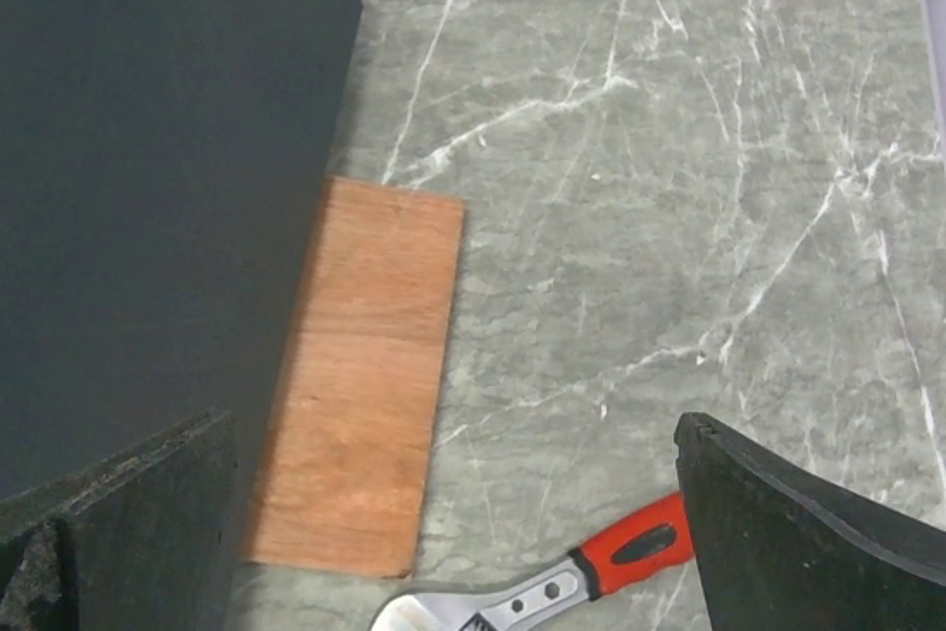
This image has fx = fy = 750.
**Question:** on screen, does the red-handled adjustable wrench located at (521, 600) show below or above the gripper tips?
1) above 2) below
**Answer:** 2

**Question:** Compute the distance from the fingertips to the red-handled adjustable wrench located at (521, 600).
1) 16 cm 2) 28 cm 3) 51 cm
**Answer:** 2

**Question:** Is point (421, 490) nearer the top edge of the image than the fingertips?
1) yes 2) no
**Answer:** 2

